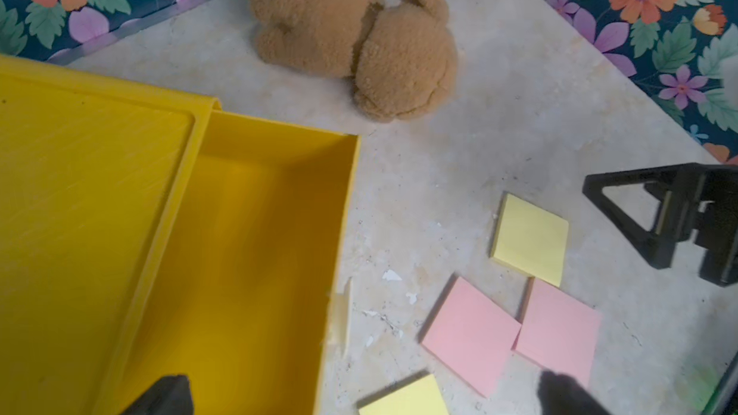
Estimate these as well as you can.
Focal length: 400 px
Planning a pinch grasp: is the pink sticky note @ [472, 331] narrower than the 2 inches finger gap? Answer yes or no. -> no
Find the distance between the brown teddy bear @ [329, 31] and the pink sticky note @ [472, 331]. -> 12.7 inches
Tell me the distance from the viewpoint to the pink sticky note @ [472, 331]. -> 15.8 inches
